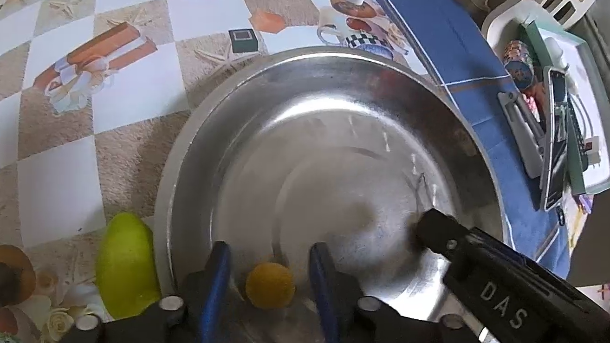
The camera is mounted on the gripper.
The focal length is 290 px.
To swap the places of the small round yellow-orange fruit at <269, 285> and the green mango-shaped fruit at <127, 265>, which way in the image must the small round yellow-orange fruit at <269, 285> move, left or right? left
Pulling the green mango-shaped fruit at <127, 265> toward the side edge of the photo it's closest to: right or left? left
